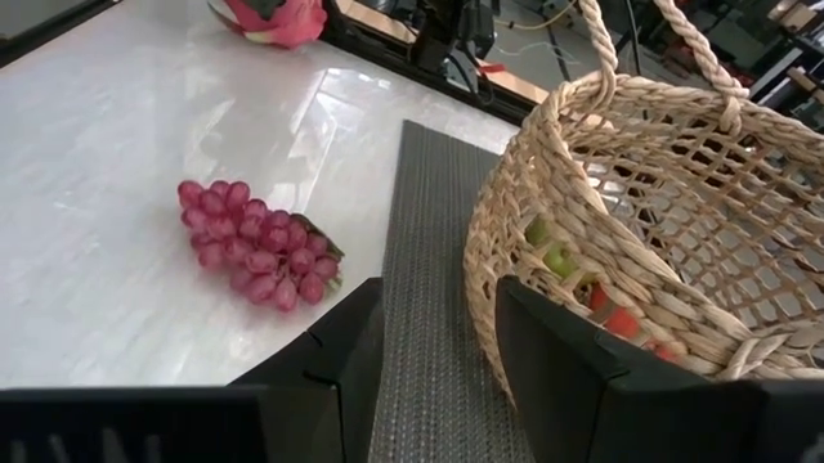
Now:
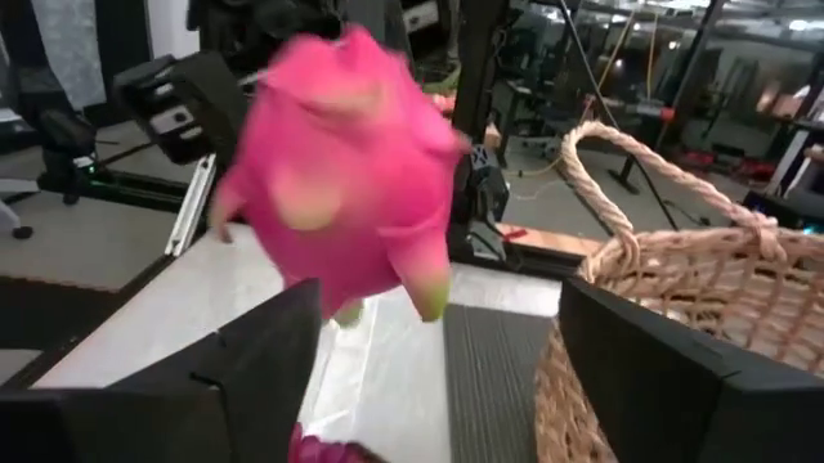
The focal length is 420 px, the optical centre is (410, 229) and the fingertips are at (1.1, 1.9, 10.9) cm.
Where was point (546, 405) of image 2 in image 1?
[484, 214]
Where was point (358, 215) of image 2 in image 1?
out of view
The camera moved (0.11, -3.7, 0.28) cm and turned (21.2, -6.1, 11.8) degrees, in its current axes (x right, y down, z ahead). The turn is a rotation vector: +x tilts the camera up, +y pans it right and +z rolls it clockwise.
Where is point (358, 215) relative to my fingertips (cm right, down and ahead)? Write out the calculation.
Same point in image 1: out of view, so can't triangulate
Estimated depth: about 13.5 cm
Right of the camera = (x - centre x) * depth / focal length = (358 - 410) * 13.5 / 420 = -1.7 cm
Down from the camera = (y - centre y) * depth / focal length = (215 - 229) * 13.5 / 420 = -0.5 cm
From the fingertips = (right, down, depth) - fingertips = (-1.7, -0.5, 13.5) - (1.1, 1.9, 10.9) = (-2.8, -2.4, 2.6) cm
Between the fingers? no
